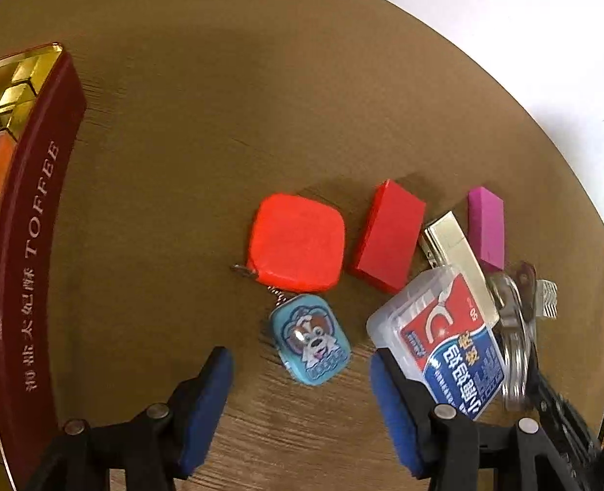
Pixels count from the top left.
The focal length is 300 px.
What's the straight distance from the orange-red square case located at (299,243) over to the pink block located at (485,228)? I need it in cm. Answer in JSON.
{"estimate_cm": 15.7}
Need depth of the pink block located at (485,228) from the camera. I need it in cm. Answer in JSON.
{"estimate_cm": 20.7}
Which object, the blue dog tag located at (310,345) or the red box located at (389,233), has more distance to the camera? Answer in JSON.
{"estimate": "red box"}
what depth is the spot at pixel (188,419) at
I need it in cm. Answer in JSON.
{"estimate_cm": 7.0}
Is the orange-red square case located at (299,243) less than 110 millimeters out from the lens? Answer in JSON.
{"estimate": false}
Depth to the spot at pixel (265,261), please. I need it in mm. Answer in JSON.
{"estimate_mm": 147}
